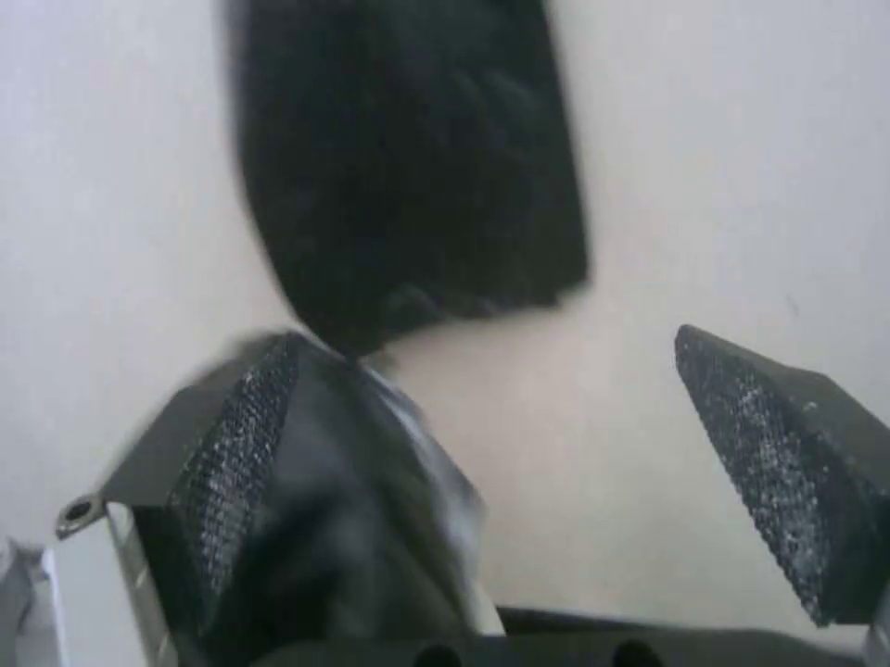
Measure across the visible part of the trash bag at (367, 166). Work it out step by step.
Real size ≈ 29.8 cm
Edges: (245, 187), (567, 133)
Apparent size = √((567 - 245)² + (187 - 133)²) = 326 px
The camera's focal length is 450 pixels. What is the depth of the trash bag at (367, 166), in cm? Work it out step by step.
Depth = focal length × real size / apparent size = 450 × 29.8 / 326 = 41.1 cm
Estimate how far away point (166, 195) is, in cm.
51.3
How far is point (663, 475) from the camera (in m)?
0.491
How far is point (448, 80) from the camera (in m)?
0.350
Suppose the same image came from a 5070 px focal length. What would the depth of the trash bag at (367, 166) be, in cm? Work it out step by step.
Depth = focal length × real size / apparent size = 5070 × 29.8 / 326 = 463.5 cm
